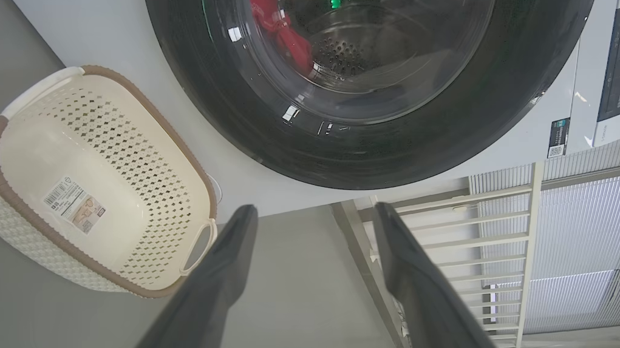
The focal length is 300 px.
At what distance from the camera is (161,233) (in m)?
0.523

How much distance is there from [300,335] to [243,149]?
0.845m

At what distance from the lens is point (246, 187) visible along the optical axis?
0.560 m

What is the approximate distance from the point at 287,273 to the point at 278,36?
82.0 cm

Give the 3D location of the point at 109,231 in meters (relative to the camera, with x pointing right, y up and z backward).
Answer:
(-0.333, -0.096, -0.486)

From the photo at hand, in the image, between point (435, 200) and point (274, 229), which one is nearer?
point (274, 229)

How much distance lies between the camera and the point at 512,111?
1.161 feet

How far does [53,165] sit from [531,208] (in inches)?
71.58

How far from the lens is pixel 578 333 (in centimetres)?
240.9

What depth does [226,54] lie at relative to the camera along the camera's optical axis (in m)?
0.393

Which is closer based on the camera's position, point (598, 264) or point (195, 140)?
point (195, 140)

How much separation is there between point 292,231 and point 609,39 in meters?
1.016

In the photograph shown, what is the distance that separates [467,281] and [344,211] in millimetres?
1109

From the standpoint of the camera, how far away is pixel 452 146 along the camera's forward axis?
1.313ft

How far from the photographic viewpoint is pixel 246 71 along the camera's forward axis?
1.348 feet

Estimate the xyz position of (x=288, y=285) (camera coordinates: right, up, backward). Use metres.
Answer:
(-0.075, -0.396, -1.025)

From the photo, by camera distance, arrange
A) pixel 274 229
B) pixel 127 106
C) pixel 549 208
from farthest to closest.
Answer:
pixel 549 208 > pixel 274 229 > pixel 127 106

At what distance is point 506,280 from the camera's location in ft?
6.299

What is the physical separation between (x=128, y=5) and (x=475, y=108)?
47.0cm

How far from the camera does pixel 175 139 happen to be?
0.490 meters

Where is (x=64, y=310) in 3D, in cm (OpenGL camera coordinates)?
(-34.7, -19.3, -39.9)

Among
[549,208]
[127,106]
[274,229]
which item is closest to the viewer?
[127,106]
